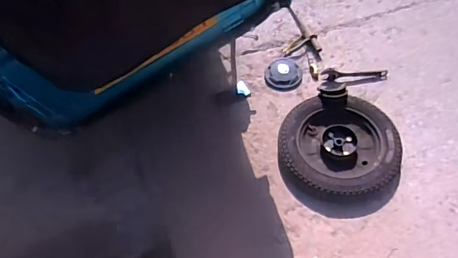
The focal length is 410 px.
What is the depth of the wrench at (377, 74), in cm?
181.5
